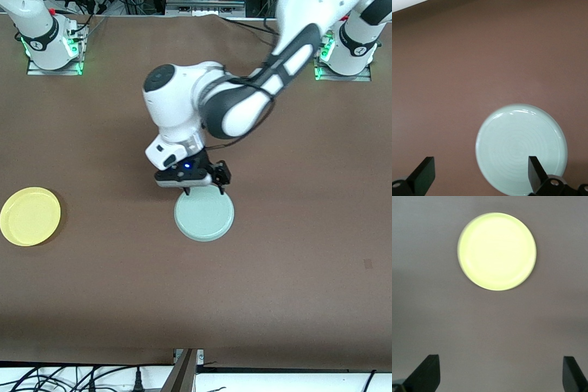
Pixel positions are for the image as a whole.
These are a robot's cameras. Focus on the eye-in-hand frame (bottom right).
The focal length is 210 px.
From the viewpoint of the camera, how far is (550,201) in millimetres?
474

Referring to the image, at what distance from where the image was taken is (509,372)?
1.947 ft

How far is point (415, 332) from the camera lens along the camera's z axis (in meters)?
0.601

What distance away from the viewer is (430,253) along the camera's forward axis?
0.543 m

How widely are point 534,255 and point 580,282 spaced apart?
0.453 feet

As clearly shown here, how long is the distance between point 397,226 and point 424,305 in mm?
207

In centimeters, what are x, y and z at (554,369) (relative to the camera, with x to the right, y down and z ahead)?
(17.9, 21.1, 57.4)

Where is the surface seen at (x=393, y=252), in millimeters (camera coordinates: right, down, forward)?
(-239, -106, 554)

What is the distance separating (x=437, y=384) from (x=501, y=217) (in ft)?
1.368

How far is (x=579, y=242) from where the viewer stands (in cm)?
48.6

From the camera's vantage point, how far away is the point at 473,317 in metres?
0.568

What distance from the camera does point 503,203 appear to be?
0.490 metres

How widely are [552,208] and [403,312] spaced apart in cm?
46.8

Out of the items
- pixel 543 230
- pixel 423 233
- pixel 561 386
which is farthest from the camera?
pixel 561 386

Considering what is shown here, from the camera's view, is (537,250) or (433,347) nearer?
(537,250)

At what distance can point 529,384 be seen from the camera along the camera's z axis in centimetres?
59.4

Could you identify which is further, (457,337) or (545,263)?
(457,337)
